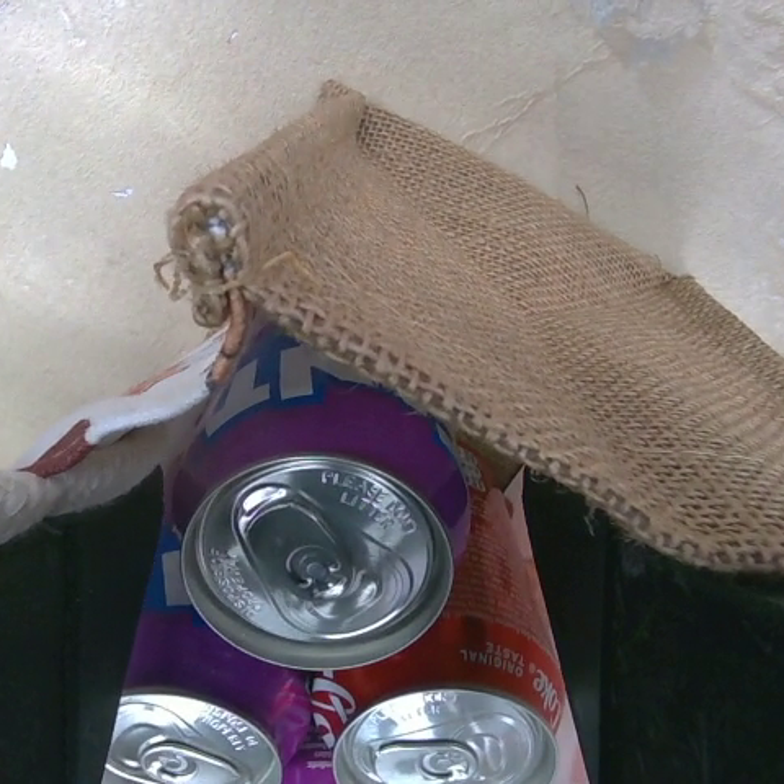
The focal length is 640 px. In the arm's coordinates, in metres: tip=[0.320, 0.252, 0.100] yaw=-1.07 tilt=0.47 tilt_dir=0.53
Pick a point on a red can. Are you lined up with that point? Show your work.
Red can: pixel (464, 706)
Where the gripper would land: (342, 468)
Offset right in the picture ≈ 0.028 m
Offset up in the picture ≈ -0.047 m
Picture right, in the arm's axes = (cos(yaw), sin(yaw)) = (cos(-1.07), sin(-1.07)) = (0.480, -0.877)
Picture up, in the arm's axes = (-sin(yaw), cos(yaw)) = (0.877, 0.480)
Move = offset right * picture right + offset up * picture up = 0.028 * (0.480, -0.877) + (-0.047) * (0.877, 0.480) = (-0.028, -0.047) m
New position = tip + move = (0.320, 0.252) + (-0.028, -0.047) = (0.292, 0.205) m
Length of the move = sqrt((-0.028)^2 + (-0.047)^2) = 0.055 m
Lined up (within 0.02 m)? 0.055 >= 0.02, so no
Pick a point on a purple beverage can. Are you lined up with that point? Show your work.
Purple beverage can: pixel (320, 502)
Where the gripper would land: (342, 468)
Offset right in the picture ≈ -0.003 m
Offset up in the picture ≈ 0.009 m, after correcting for the viewing angle (in raw pixels, the point is below the landing spot)
Picture right, in the arm's axes = (cos(yaw), sin(yaw)) = (cos(-1.07), sin(-1.07)) = (0.480, -0.877)
Picture up, in the arm's axes = (-sin(yaw), cos(yaw)) = (0.877, 0.480)
Move = offset right * picture right + offset up * picture up = -0.003 * (0.480, -0.877) + 0.009 * (0.877, 0.480) = (0.006, 0.007) m
New position = tip + move = (0.320, 0.252) + (0.006, 0.007) = (0.326, 0.259) m
Length of the move = sqrt(0.006^2 + 0.007^2) = 0.009 m
Lined up (within 0.02 m)? 0.009 < 0.02, so yes
